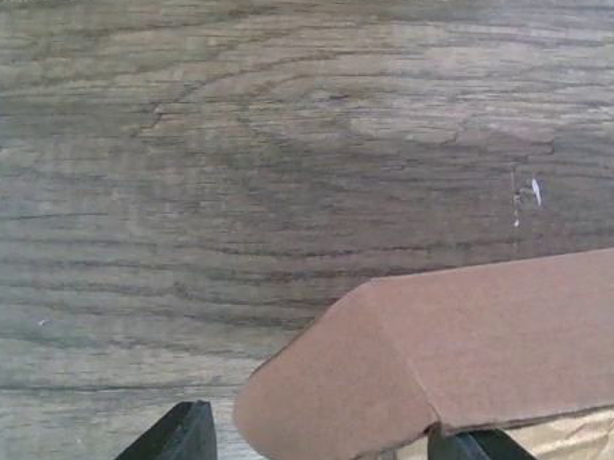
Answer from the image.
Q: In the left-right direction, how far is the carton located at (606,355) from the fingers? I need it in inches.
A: right: 2.2
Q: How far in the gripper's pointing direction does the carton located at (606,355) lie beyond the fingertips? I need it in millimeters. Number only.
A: 13
